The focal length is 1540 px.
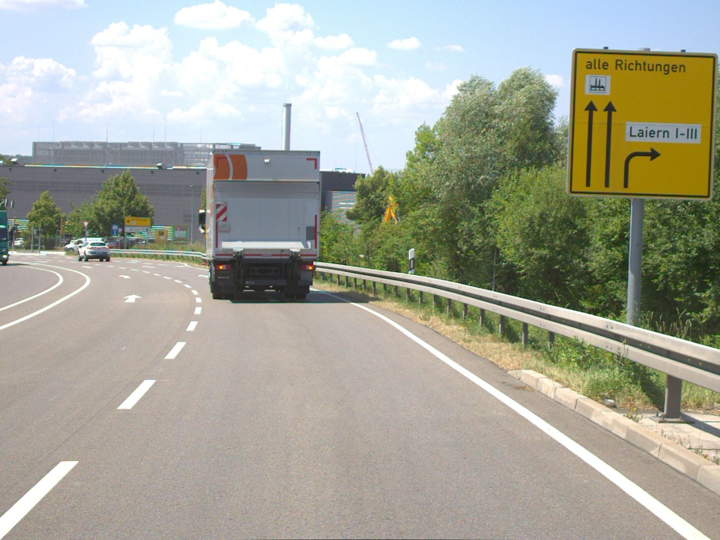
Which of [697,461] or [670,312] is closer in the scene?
[697,461]

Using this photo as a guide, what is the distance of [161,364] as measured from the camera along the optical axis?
61.3 feet

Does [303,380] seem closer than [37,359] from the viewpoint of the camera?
Yes

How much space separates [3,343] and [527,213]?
39173mm

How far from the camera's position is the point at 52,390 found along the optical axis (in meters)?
15.4

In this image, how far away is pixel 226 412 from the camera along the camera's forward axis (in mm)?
13637

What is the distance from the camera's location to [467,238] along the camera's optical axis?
76156 millimetres

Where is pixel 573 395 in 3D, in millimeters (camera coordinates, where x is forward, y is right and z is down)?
(14264, 1969, 1151)

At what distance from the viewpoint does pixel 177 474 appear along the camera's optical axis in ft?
32.6

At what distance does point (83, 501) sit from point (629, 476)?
3.50 meters

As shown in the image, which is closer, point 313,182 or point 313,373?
point 313,373

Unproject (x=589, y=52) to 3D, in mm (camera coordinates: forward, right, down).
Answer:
(21035, 3134, -2940)

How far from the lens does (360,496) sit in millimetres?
9241

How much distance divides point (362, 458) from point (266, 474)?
1000 mm

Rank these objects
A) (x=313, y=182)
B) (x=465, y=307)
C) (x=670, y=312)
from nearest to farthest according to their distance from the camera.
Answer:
(x=465, y=307)
(x=313, y=182)
(x=670, y=312)

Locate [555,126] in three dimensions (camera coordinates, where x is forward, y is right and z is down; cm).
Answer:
(6999, 887, -648)

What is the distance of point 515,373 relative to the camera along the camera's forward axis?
58.5 feet

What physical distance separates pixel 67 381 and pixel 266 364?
10.1 ft

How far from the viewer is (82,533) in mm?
8053

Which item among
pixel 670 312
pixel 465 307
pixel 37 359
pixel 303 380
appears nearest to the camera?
pixel 303 380

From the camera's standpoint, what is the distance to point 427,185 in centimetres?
7104

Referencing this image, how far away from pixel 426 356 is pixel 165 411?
7.13 meters

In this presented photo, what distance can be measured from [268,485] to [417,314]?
21.5 m
